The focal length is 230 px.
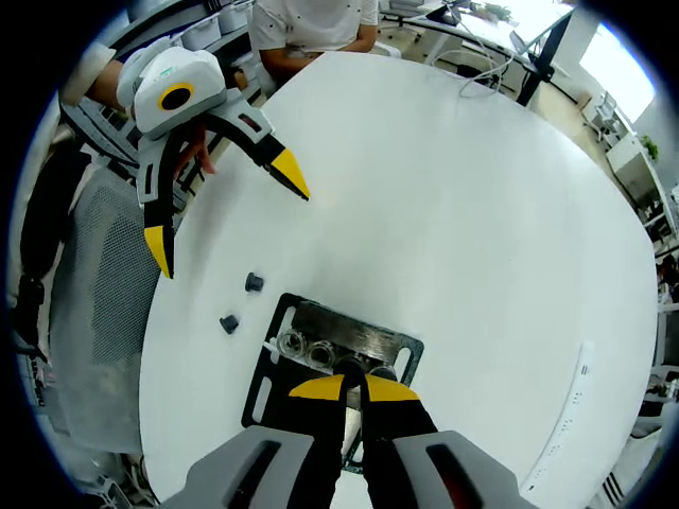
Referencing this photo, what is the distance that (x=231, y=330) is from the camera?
189 millimetres

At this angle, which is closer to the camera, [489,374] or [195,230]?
[489,374]

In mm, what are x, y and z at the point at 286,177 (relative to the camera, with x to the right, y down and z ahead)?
(-53, -76, 173)

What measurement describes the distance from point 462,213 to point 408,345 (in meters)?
0.15

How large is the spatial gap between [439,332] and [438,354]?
2.1 centimetres

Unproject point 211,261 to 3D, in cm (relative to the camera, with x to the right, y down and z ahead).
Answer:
(-15.5, -0.8, 21.8)

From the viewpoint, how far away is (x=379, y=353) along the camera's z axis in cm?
14.8

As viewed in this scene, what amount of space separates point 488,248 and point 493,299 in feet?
0.18

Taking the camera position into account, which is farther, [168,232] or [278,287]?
[278,287]

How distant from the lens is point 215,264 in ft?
0.71

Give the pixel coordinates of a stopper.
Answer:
(350,369)

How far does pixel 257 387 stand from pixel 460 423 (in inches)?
8.12

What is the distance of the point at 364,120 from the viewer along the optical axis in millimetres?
257

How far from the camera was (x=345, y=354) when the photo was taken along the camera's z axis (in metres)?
0.15

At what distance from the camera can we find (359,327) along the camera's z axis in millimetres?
157

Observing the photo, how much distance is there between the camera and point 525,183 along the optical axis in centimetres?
22.8

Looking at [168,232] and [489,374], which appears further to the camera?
[489,374]

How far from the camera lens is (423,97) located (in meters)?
0.27
